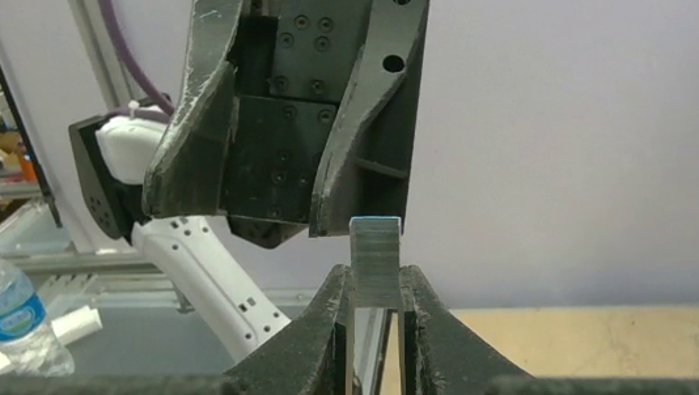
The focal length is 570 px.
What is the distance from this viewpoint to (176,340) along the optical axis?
811mm

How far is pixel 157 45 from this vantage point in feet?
2.472

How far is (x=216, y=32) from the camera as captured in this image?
211 mm

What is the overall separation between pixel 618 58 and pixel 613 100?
0.161ft

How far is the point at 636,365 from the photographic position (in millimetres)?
640

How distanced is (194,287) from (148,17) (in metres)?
0.384

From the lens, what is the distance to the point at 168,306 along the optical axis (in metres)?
0.884

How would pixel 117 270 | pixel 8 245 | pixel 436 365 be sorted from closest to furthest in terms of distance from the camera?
pixel 436 365 < pixel 117 270 < pixel 8 245

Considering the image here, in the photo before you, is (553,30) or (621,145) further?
(621,145)

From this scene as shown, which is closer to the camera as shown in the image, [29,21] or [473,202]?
[473,202]

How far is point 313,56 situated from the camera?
0.229 m

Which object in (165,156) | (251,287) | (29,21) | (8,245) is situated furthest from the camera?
(8,245)

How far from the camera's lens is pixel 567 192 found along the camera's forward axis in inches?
28.02

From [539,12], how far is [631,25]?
10.0cm

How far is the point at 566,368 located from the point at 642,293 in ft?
0.653

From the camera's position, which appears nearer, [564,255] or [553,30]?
[553,30]

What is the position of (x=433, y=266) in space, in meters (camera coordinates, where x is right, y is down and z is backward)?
(0.120, 0.097, -0.796)

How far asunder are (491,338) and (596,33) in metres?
0.386

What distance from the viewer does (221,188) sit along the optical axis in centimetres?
21.5

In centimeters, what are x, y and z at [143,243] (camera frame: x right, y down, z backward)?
(-19.4, 4.4, -54.7)

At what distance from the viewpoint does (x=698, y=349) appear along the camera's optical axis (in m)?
0.642

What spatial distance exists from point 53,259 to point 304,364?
1154mm

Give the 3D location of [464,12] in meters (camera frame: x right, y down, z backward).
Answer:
(0.127, -0.204, -0.628)
